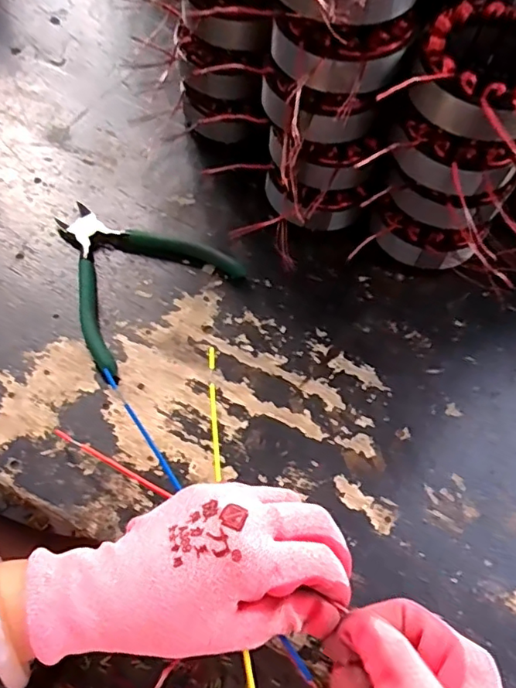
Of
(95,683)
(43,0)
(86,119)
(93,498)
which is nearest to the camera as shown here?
(93,498)

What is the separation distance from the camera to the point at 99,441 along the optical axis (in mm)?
361

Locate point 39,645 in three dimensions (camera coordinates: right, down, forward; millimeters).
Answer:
(-98, 135, 232)

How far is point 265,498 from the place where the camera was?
272 mm

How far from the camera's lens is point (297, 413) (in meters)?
0.384

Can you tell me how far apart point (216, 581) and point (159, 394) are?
16.9cm

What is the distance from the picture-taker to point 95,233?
0.437 meters

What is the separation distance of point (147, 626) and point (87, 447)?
0.146m

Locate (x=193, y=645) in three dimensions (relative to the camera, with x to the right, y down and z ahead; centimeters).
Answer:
(-3.0, 14.0, 24.4)

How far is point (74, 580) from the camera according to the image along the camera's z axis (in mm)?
249

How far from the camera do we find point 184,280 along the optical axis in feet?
1.423

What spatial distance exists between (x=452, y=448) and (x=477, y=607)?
10.2 centimetres

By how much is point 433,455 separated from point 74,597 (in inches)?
9.71

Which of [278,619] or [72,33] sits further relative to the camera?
[72,33]

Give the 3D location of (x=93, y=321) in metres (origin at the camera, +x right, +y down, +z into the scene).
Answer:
(-0.120, -0.015, 0.400)

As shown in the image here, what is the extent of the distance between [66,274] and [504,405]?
1.106 feet

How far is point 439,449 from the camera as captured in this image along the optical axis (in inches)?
14.95

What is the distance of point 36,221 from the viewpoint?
0.448 metres

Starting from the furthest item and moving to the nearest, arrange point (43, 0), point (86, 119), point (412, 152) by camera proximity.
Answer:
point (43, 0) → point (86, 119) → point (412, 152)

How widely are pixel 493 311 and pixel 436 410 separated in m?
0.097

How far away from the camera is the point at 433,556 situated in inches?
13.48

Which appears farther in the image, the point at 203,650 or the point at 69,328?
the point at 69,328

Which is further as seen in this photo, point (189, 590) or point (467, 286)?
point (467, 286)
